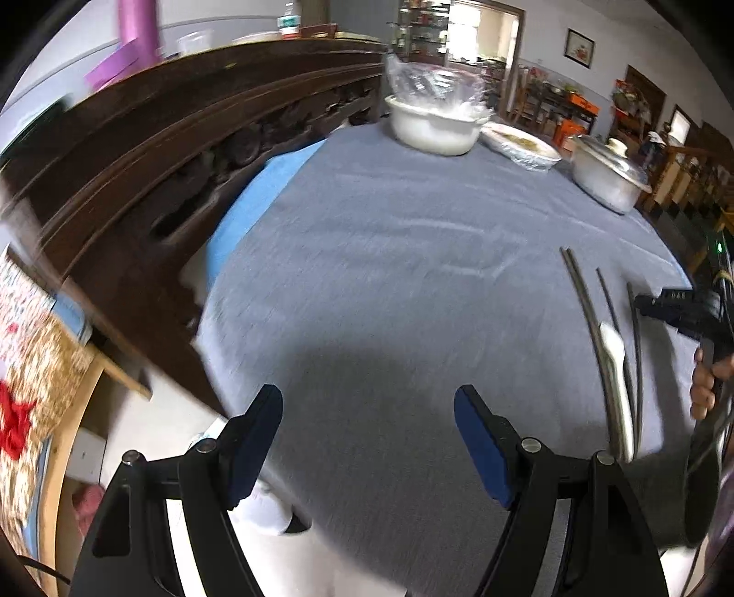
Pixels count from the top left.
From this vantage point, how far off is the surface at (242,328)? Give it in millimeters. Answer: 207 mm
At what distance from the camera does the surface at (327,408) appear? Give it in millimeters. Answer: 176 mm
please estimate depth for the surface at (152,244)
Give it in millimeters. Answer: 217 mm
